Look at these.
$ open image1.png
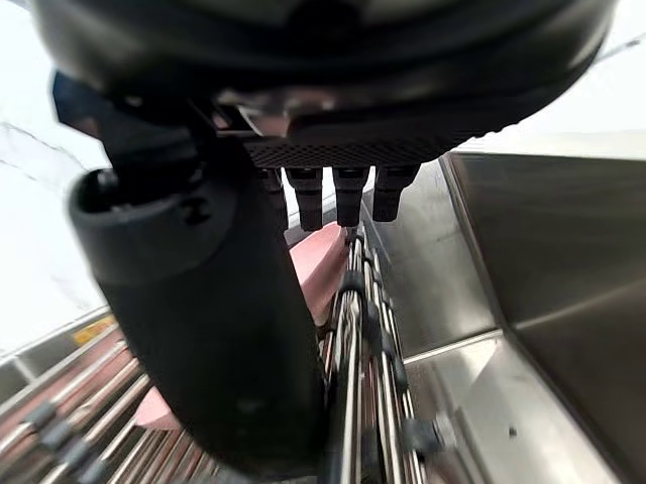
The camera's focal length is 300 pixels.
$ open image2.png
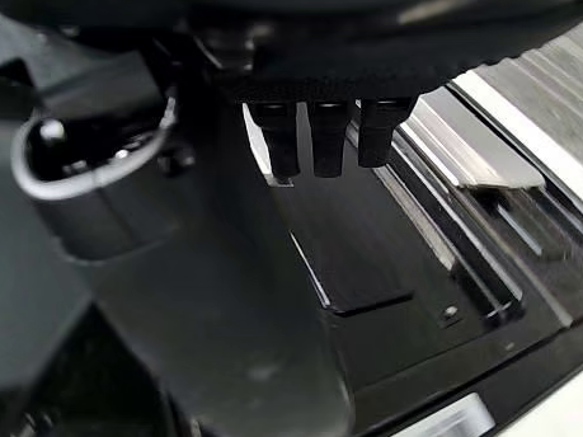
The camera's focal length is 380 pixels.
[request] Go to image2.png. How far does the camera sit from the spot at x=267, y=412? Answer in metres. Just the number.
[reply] 0.074
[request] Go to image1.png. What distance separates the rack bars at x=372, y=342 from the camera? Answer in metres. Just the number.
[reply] 0.093
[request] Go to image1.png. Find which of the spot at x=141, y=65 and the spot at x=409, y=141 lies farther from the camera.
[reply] spot at x=409, y=141
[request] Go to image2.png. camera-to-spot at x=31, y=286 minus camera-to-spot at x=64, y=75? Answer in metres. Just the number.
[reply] 0.095
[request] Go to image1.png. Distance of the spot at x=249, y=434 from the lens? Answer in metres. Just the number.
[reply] 0.063
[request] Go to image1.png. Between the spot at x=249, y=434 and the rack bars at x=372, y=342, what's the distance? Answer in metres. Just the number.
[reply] 0.044
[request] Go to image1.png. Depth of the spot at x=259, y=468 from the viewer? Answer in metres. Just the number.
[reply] 0.068
